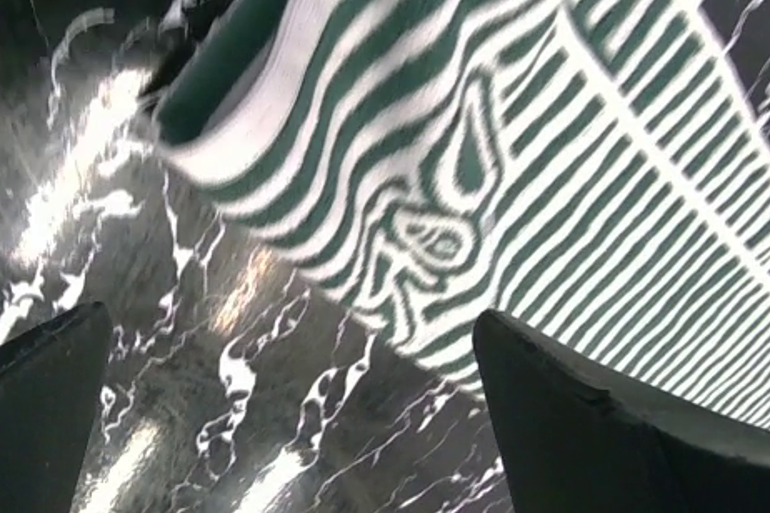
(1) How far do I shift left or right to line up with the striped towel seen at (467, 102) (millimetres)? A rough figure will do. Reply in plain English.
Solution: Compared with the fingertips, the striped towel seen at (467, 102) sits off to the side by 65 mm to the right.
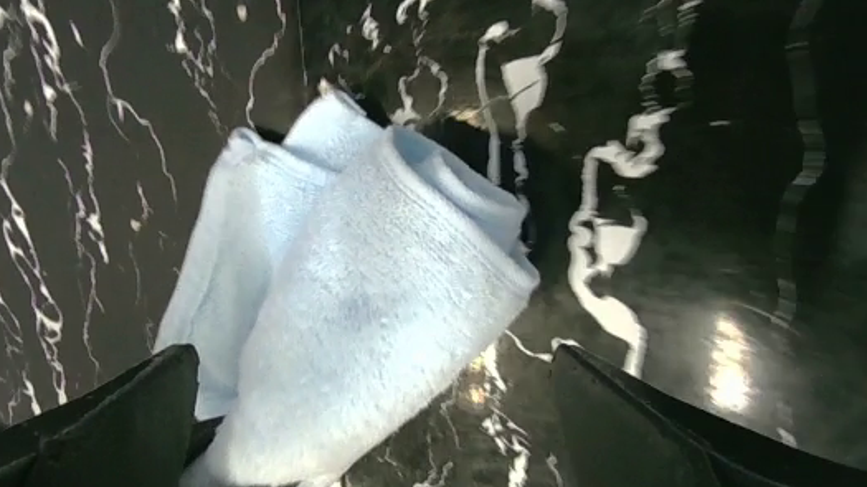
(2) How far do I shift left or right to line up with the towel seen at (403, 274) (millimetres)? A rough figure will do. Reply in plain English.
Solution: Compared with the fingertips, the towel seen at (403, 274) sits off to the side by 10 mm to the right.
